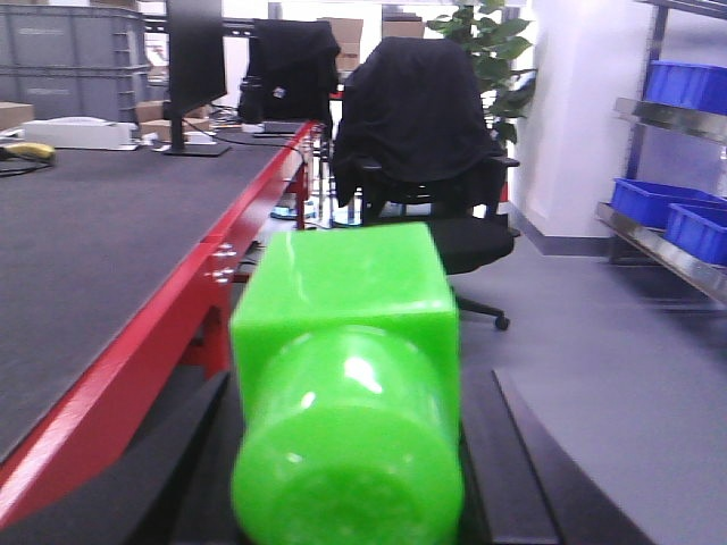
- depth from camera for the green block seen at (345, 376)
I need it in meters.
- 0.08 meters.
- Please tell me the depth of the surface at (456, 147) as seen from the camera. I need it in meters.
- 2.18 meters.
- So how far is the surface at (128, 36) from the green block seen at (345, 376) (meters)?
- 2.34 meters.
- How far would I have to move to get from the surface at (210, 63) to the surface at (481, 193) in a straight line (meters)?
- 1.11 meters.
